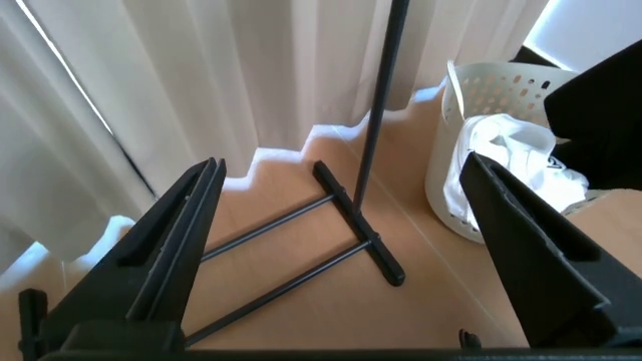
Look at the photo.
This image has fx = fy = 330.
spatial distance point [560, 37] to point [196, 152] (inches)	51.6
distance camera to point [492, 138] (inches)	25.2
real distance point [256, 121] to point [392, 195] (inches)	17.6
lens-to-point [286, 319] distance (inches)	29.9
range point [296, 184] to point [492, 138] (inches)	21.4
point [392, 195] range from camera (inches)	38.3
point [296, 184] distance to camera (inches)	39.0
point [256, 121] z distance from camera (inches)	36.2
